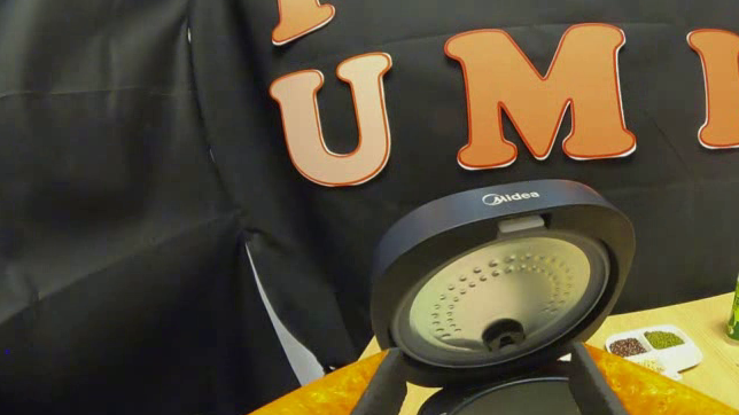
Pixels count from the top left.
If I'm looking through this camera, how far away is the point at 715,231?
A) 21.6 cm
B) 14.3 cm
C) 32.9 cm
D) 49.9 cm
D
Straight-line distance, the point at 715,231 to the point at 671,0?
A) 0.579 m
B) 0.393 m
A
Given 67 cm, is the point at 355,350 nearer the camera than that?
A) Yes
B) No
B
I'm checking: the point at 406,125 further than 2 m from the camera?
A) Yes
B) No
B
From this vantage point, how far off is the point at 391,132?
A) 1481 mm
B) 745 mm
B
